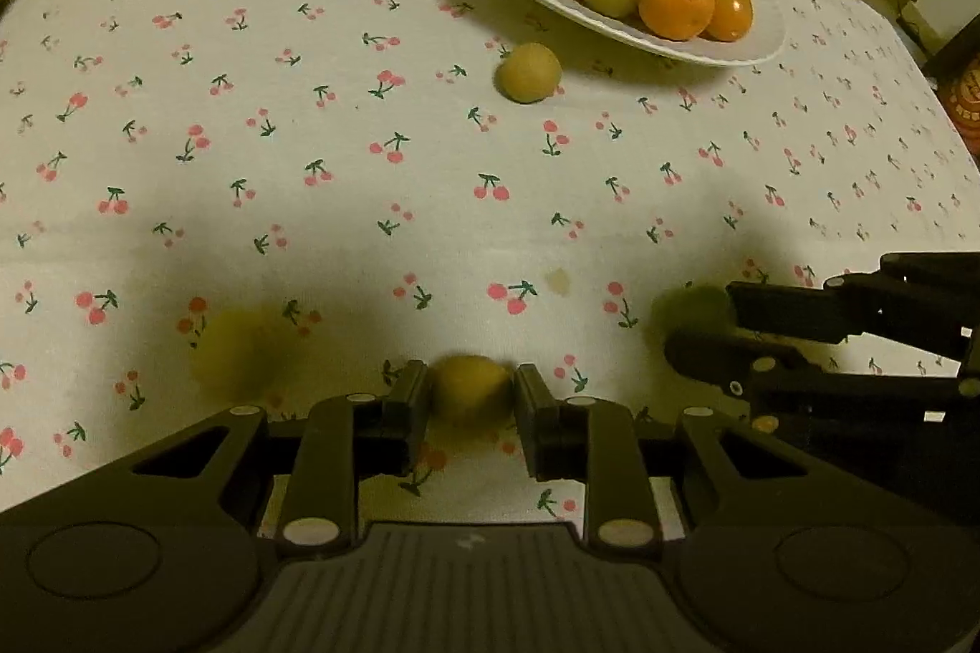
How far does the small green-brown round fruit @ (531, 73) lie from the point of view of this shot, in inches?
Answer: Looks like 9 in.
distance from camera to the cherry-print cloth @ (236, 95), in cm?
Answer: It's about 21 cm away.
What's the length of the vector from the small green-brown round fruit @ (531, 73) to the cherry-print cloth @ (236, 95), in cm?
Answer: Close to 13 cm.
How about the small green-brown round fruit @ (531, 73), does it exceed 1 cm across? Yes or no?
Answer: Yes
